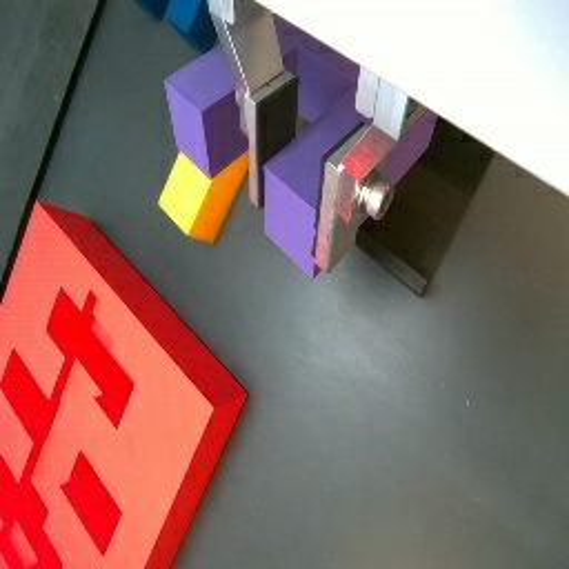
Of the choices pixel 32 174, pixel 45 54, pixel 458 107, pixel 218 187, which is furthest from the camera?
pixel 32 174

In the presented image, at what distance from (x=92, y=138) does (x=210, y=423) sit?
0.274 m

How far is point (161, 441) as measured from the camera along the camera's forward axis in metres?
0.247

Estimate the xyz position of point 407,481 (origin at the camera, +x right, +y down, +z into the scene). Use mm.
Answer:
(88, 98, 233)

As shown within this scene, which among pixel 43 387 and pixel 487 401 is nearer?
pixel 487 401

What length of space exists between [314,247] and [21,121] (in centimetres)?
38.6

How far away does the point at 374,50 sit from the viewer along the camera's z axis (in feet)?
0.241

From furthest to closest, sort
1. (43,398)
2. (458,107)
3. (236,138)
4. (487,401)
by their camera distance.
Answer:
(43,398)
(487,401)
(236,138)
(458,107)

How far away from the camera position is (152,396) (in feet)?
0.826

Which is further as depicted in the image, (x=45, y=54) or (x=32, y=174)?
(x=32, y=174)

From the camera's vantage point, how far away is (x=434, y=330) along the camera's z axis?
232mm

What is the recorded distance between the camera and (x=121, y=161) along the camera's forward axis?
349 millimetres

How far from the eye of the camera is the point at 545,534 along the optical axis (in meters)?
0.203

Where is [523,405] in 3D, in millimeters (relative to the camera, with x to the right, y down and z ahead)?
(150, 54, 210)

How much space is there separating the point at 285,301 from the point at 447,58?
0.215 metres

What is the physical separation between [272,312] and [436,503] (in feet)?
0.494

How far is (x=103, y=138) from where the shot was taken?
14.21 inches

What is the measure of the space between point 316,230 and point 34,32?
0.384m

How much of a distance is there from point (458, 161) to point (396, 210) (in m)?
0.043

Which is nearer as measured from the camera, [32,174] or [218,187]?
[218,187]

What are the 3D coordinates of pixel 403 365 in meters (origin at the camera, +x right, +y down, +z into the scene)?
(0.086, 0.040, 0.238)

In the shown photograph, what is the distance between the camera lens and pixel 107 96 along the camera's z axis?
36.1 cm

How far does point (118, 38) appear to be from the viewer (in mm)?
360
